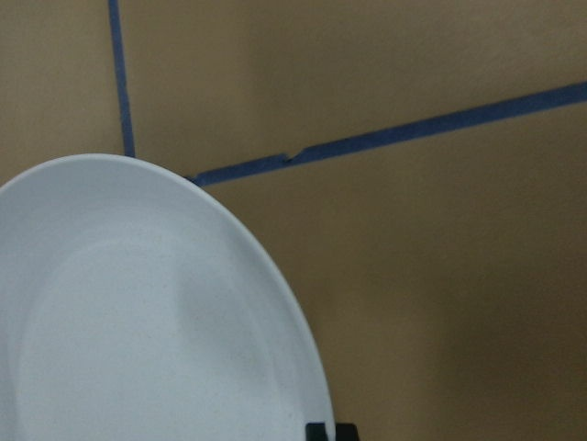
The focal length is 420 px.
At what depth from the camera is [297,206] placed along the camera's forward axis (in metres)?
0.259

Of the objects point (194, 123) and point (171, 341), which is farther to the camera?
point (194, 123)

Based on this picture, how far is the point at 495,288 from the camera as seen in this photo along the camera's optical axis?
221mm

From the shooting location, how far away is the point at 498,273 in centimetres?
22.1

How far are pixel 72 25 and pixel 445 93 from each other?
29.2 centimetres

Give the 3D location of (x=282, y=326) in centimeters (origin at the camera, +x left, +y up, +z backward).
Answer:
(0.5, -4.2, -16.7)

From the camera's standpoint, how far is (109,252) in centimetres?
19.5

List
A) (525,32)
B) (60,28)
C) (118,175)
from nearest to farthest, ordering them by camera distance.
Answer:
(118,175) → (525,32) → (60,28)

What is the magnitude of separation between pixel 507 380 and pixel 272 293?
139 mm

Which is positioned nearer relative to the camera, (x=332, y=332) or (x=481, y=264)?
(x=481, y=264)

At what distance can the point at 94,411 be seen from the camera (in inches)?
7.79

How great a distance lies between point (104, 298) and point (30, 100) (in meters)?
0.241

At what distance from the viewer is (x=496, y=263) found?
221 millimetres

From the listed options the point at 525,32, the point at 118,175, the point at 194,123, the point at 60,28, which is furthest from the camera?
the point at 60,28

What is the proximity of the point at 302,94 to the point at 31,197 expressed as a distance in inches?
6.20

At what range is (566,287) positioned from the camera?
210 millimetres

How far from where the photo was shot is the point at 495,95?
0.224 meters

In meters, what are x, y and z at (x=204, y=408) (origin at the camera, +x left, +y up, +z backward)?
(0.038, -0.080, -0.179)

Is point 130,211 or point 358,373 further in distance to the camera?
point 358,373

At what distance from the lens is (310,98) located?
0.260 m

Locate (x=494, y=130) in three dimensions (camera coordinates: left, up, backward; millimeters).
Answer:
(-106, 46, -224)

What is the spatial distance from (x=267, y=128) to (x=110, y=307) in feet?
0.461

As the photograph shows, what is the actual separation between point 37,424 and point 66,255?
86mm
